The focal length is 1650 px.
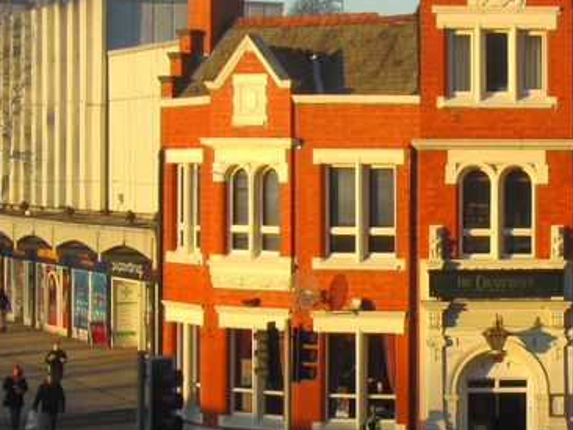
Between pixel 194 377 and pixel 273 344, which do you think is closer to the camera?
pixel 273 344

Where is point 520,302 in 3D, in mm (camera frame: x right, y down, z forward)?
(4816, 1812, 33753)

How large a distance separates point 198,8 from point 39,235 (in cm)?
2003

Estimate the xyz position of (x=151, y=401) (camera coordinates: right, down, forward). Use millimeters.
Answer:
(-1852, 2557, 22956)

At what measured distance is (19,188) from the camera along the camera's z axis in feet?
217

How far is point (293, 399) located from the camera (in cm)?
3529

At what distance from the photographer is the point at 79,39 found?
59.8 metres

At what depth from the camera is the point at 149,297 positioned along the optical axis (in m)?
52.3

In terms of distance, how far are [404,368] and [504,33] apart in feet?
24.0

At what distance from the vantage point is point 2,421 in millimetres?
41268

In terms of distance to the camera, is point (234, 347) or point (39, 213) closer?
point (234, 347)

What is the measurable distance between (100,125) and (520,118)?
85.0 ft

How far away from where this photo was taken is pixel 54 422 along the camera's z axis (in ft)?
124

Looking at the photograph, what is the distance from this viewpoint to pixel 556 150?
33863mm

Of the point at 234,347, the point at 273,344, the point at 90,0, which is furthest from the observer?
the point at 90,0

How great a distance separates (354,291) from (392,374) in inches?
75.4

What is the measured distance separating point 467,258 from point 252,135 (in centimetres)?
549

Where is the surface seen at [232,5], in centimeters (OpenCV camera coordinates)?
(-136, -527, 4141)

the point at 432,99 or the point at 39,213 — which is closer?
the point at 432,99

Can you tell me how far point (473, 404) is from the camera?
113 ft

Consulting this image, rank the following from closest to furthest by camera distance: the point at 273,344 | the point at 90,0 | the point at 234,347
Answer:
the point at 273,344 → the point at 234,347 → the point at 90,0

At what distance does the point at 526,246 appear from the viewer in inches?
1344

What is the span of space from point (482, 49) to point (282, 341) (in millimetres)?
7572
